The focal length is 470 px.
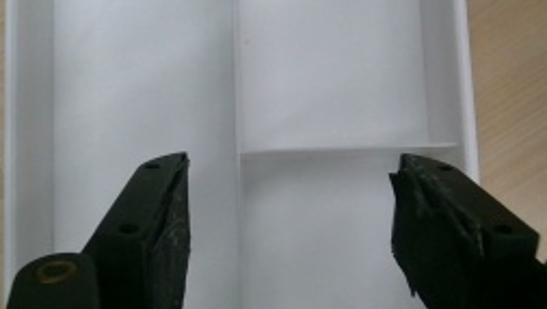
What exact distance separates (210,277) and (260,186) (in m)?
0.04

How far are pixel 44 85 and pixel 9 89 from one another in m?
0.02

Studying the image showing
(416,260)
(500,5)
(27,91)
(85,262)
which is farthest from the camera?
(500,5)

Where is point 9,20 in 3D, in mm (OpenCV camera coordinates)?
(-92, -47, 161)

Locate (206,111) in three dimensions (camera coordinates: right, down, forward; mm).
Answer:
(-27, -17, 186)

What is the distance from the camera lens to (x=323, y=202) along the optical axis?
18.4 centimetres

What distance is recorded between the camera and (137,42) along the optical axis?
0.617ft

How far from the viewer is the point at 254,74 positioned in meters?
0.19

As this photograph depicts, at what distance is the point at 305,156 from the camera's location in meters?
0.18

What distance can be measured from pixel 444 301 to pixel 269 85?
4.72 inches

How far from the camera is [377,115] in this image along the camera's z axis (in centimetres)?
18.8

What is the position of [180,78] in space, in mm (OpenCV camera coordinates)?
(-37, -30, 187)

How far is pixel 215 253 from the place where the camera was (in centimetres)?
18.1

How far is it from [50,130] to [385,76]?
0.440 ft

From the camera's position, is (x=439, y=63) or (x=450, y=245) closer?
(x=450, y=245)

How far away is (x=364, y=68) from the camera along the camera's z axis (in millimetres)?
189

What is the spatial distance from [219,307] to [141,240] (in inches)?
4.58

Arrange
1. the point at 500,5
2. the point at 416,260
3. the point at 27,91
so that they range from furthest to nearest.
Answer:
the point at 500,5 > the point at 27,91 > the point at 416,260

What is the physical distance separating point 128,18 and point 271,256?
0.11 metres

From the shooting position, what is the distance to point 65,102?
7.27 inches

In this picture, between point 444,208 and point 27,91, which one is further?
point 27,91

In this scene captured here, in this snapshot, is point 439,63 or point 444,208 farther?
point 439,63

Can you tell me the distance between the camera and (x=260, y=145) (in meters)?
0.18
